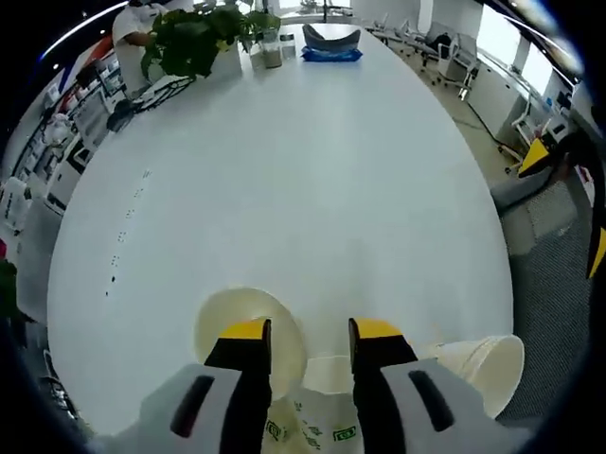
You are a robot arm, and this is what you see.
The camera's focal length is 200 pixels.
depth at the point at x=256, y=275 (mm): 197
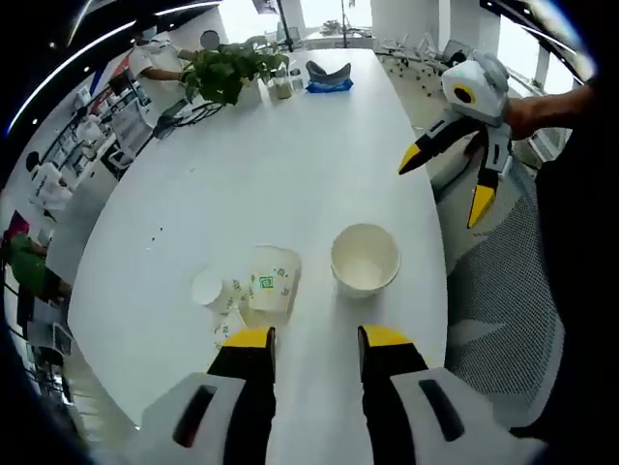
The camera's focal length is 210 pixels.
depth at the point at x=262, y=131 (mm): 536
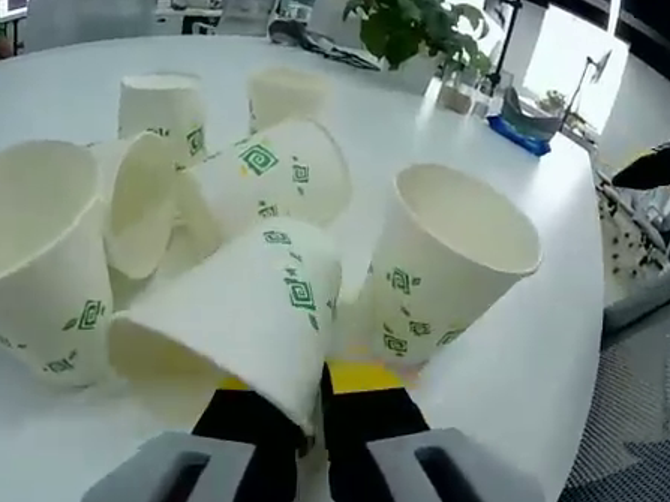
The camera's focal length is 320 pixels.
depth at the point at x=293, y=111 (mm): 197
